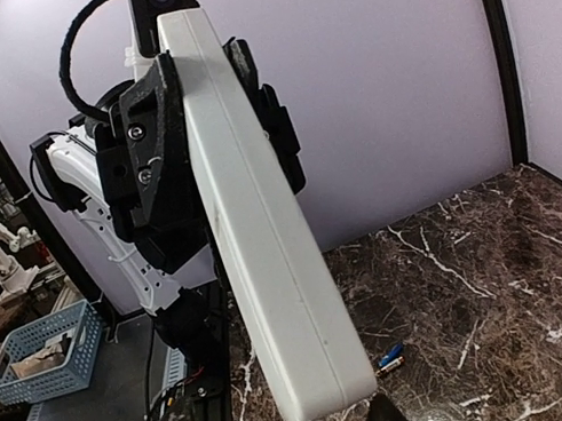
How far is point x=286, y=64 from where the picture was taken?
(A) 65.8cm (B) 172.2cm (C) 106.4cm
(A) 65.8cm
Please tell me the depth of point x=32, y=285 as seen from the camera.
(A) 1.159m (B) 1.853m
(A) 1.159m
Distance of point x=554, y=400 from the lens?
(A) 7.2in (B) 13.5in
(B) 13.5in
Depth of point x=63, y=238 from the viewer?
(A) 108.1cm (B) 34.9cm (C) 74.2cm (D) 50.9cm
(C) 74.2cm
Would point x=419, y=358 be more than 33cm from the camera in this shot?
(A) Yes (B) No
(A) Yes
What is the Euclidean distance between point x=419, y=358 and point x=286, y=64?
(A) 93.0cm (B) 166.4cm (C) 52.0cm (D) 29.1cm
(C) 52.0cm
